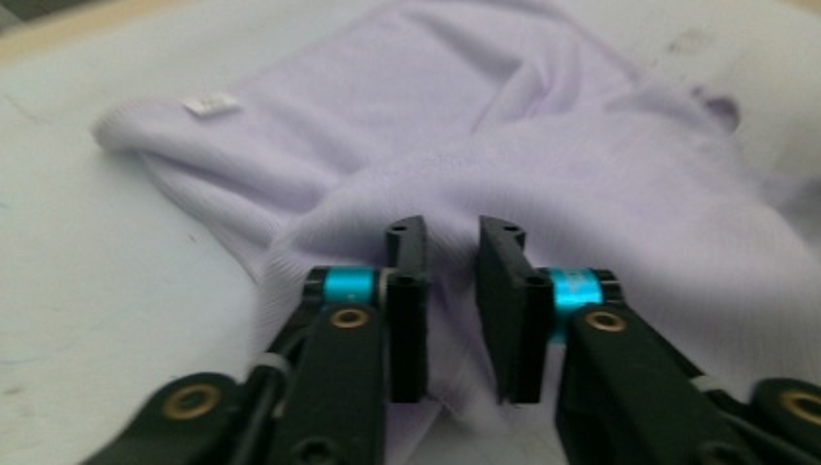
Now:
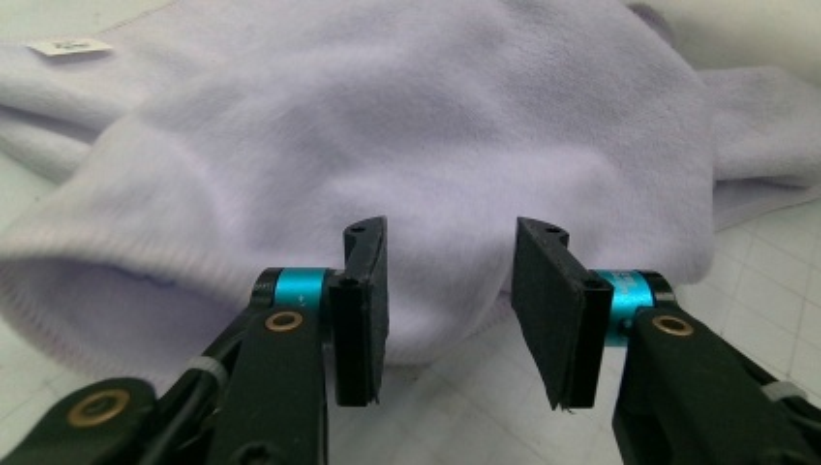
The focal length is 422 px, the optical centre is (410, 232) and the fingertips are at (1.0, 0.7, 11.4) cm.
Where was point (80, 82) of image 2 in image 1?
[225, 139]
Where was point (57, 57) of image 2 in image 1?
[204, 115]
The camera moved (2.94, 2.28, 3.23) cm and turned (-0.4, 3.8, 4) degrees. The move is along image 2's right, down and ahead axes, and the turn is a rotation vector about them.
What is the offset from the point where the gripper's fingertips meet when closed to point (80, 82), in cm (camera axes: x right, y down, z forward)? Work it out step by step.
Match in image 1: (225, 139)
Lens distortion: small
Corrected for the turn = (225, 139) rotated by (0.4, -3.8, -4) degrees = (184, 147)
Parallax in x = 184 − 80 = 104 px
Pixels from centre = 184 − 410 = -226 px
Depth = (focal length × move right − pixels from centre × move ahead) ÷ parallax = (422 × 2.94 − (-226) × 3.23) ÷ 104 = (1240.68 − (-729.98)) ÷ 104 = 1970.66 ÷ 104 = 18.9 cm
Right of the camera ≈ -15.0 cm
Down from the camera ≈ -6.8 cm
Offset = (right, down, depth) − fingertips = (-15.0, -6.8, 18.9) − (1.0, 0.7, 11.4) = (-16.0, -7.5, 7.5) cm
Between the fingers? no
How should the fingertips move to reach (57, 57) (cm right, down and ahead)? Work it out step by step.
Match in image 1: (204, 115)
Lens distortion: small
Corrected for the turn = (204, 115) rotated by (0.4, -3.8, -4) degrees = (160, 124)
Parallax in x = 160 − 57 = 103 px
Pixels from centre = 160 − 410 = -250 px
Depth = (focal length × move right − pixels from centre × move ahead) ÷ parallax = (422 × 2.94 − (-250) × 3.23) ÷ 103 = (1240.68 − (-807.5)) ÷ 103 = 2048.18 ÷ 103 = 19.9 cm
Right of the camera ≈ -16.9 cm
Down from the camera ≈ -8.4 cm
Offset = (right, down, depth) − fingertips = (-16.9, -8.4, 19.9) − (1.0, 0.7, 11.4) = (-17.9, -9.1, 8.5) cm
Between the fingers? no
